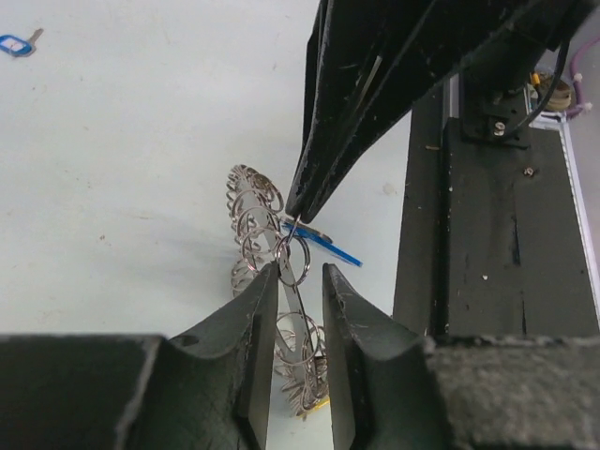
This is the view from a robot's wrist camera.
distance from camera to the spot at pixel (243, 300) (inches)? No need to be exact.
Its depth is about 4 in.

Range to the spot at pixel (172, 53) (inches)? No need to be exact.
Estimated at 17 in.

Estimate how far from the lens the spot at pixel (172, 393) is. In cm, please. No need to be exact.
Looks like 4 cm.

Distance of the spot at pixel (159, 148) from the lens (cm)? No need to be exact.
Around 36 cm.

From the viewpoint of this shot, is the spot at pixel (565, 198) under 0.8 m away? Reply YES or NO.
YES

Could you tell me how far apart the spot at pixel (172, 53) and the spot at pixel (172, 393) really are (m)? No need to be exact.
I get 0.47 m.

